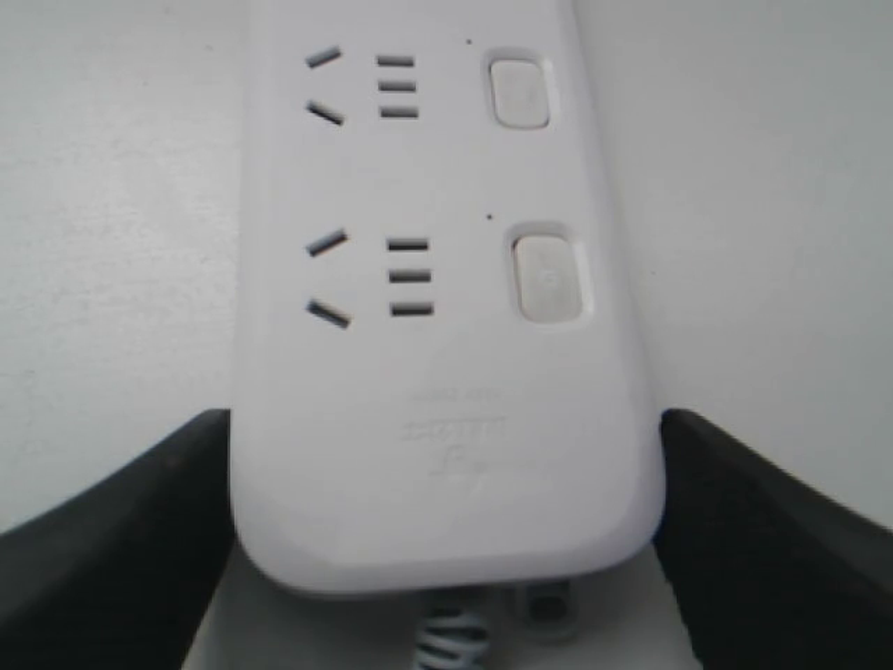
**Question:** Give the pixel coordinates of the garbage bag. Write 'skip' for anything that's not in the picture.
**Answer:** skip

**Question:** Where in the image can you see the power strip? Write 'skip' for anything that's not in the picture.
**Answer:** <420, 420>

